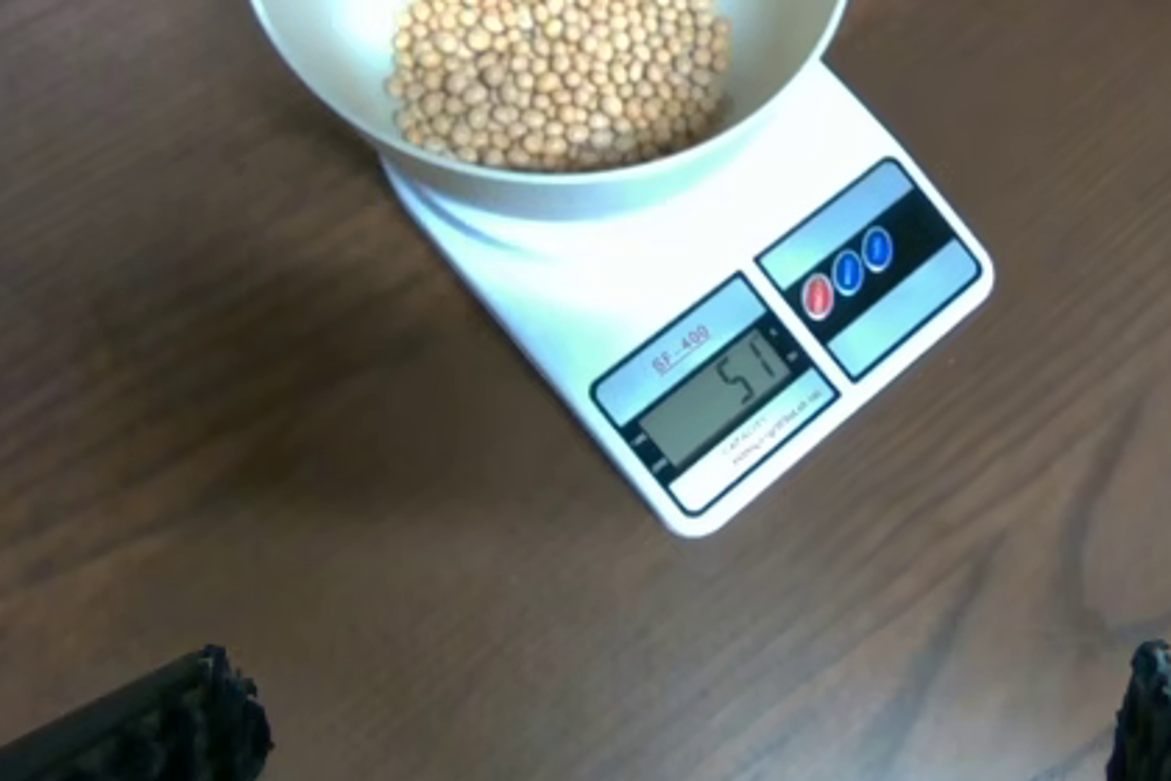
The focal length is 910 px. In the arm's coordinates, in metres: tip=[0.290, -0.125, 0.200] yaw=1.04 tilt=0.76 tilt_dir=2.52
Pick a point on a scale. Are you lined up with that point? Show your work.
Scale: at (723, 313)
Going straight down, the gripper lands at: (632, 688)
Error right in the picture ≈ 0.027 m
Error up in the picture ≈ 0.120 m
Picture right, in the arm's axes = (cos(yaw), sin(yaw)) = (cos(1.04), sin(1.04)) = (0.506, 0.862)
Picture up, in the arm's axes = (-sin(yaw), cos(yaw)) = (-0.862, 0.506)
Move = error right × picture right + error up × picture up = 0.027 × (0.506, 0.862) + 0.120 × (-0.862, 0.506) = (-0.090, 0.084) m
Target = tip + move = (0.290, -0.125) + (-0.090, 0.084) = (0.200, -0.041) m
Length of the move = √((-0.090)² + 0.084²) = 0.123 m
Lined up (within 0.02 m)? 0.123 ≥ 0.02, so no
